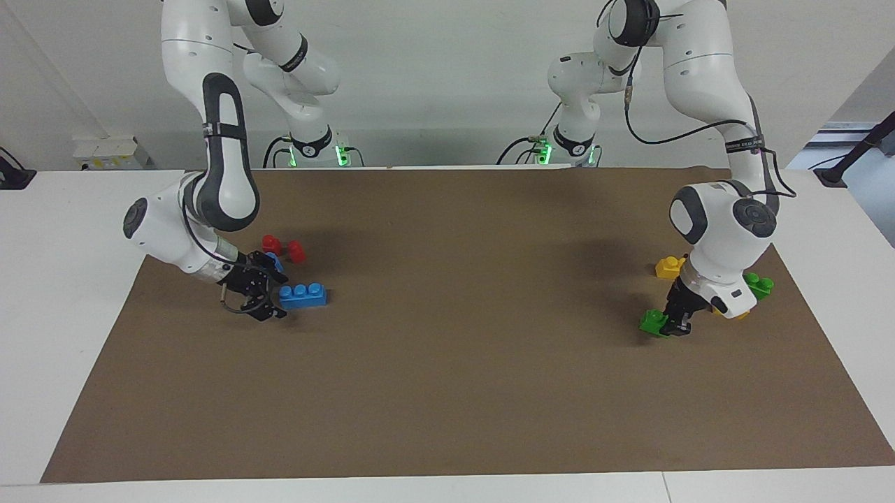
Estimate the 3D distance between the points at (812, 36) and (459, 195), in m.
1.582
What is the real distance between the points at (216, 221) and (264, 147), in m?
0.825
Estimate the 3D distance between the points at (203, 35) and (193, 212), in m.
0.291
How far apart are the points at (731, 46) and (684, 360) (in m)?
0.610
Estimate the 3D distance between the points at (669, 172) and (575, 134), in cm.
29.3
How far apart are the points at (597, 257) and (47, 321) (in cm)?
126.2
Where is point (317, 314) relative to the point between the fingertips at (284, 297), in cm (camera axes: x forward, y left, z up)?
0.4, -7.2, -4.0
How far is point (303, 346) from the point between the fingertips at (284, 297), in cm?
12.4
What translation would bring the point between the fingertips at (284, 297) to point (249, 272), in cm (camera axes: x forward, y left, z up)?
-11.7, 2.4, 6.1
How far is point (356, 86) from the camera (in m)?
1.722
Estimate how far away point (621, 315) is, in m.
0.971
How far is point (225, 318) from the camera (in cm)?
95.8
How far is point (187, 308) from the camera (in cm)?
96.8
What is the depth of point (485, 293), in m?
1.008
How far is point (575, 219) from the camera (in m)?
1.139
